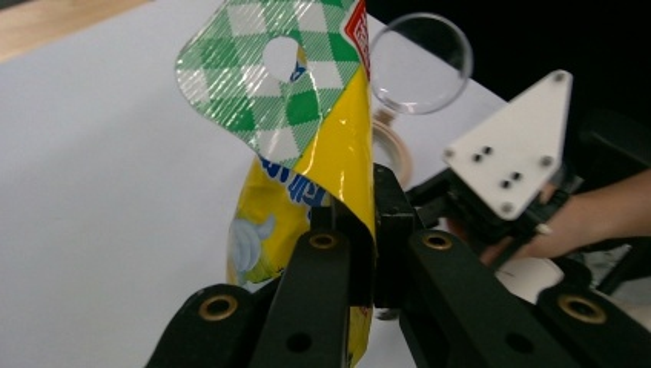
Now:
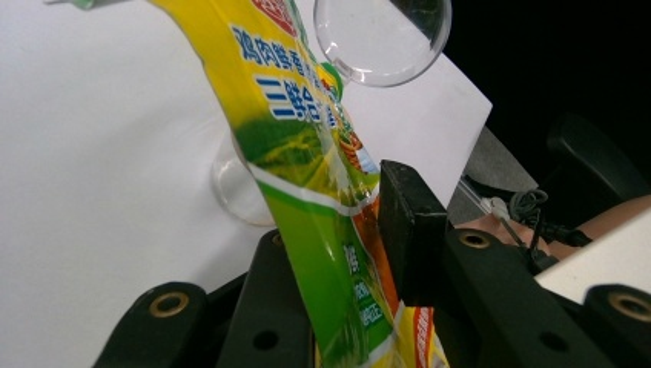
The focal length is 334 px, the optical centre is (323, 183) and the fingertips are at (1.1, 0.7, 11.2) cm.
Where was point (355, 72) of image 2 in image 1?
[402, 106]
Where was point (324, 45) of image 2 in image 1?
[377, 91]
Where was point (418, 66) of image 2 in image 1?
[451, 93]
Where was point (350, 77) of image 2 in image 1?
[399, 110]
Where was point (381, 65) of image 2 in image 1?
[421, 96]
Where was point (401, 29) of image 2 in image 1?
[433, 67]
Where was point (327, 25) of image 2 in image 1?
[377, 77]
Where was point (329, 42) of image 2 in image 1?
[379, 88]
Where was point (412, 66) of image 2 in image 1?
[446, 93]
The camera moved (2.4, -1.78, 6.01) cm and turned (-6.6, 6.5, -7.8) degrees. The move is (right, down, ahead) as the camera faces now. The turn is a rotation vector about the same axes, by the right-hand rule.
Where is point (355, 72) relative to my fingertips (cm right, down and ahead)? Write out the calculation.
Same point in image 1: (402, 106)
Lens distortion: small
With the camera's turn undone = (402, 106) rotated by (6.6, -6.5, 7.8) degrees = (377, 76)
Shift in x = 377 - 355 = 22 px
Pixels from centre = 377 - 323 = 54 px
Depth = (focal length * move right - pixels from centre * move ahead) / shift = (334 * 2.4 - 54 * 6.01) / 22 = (801.6 - 324.54) / 22 = 477.06 / 22 = 21.7 cm
Right of the camera = (x - centre x) * depth / focal length = (355 - 323) * 21.7 / 334 = 2.1 cm
Down from the camera = (y - centre y) * depth / focal length = (72 - 183) * 21.7 / 334 = -7.2 cm
From the fingertips = (right, down, depth) - fingertips = (2.1, -7.2, 21.7) - (1.1, 0.7, 11.2) = (1.0, -7.9, 10.5) cm
Is that point where the fingertips would close? no
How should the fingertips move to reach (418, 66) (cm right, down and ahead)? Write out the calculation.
Same point in image 1: (451, 93)
Lens distortion: small
With the camera's turn undone = (451, 93) rotated by (6.6, -6.5, 7.8) degrees = (426, 71)
Shift in x = 426 - 418 = 8 px, too small to triangulate
Estimated depth ~ 20.1 cm
Right of the camera = (x - centre x) * depth / focal length = (418 - 323) * 20.1 / 334 = 5.7 cm
Down from the camera = (y - centre y) * depth / focal length = (66 - 183) * 20.1 / 334 = -7.0 cm
From the fingertips = (right, down, depth) - fingertips = (5.7, -7.0, 20.1) - (1.1, 0.7, 11.2) = (4.6, -7.7, 8.9) cm
Is that point where the fingertips would close? no
